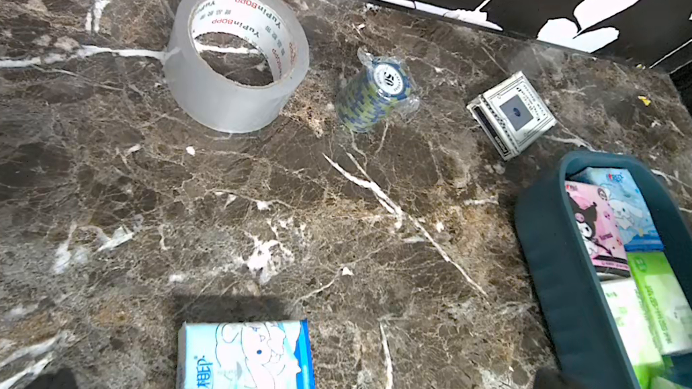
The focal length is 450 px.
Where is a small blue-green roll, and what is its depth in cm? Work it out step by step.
Pixel: (371, 95)
Edge pixels: (341, 121), (402, 69)
Size in pixels = sqrt((402 - 341)^2 + (121 - 69)^2) = 80 px
True size ≈ 6.3 cm
Depth = focal length * true size / size in pixels = 450 * 6.3 / 80 = 35.4 cm
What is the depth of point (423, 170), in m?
0.401
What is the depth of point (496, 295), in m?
0.372
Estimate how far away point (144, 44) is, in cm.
33.4
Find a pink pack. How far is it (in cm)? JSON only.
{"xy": [586, 198], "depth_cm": 38.2}
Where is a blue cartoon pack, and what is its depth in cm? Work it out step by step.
Pixel: (246, 375)
Edge pixels: (176, 387), (313, 371)
Size in pixels = sqrt((313 - 176)^2 + (387 - 371)^2) = 138 px
True size ≈ 7.4 cm
Depth = focal length * true size / size in pixels = 450 * 7.4 / 138 = 24.1 cm
